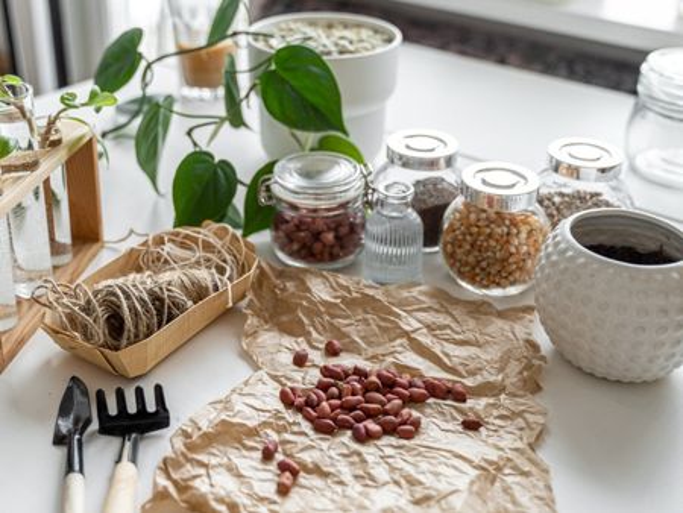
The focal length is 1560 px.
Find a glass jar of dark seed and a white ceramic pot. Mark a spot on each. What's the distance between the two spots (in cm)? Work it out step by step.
Glass jar of dark seed: at (424, 175), depth ≈ 133.5 cm
White ceramic pot: at (351, 79), depth ≈ 140.2 cm
Difference in the image plane ≈ 10.9 cm
Depth difference = 140.2 − 133.5 = 6.7 cm
Total distance = √(difference in the image plane² + depth difference²) = √(10.9² + 6.7²) = 12.8 cm
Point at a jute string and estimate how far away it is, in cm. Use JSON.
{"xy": [149, 287], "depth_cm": 120.1}
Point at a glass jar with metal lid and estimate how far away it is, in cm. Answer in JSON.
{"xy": [495, 229], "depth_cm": 125.9}
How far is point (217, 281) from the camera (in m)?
1.244
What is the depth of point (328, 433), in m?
1.134
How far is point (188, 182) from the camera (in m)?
1.339
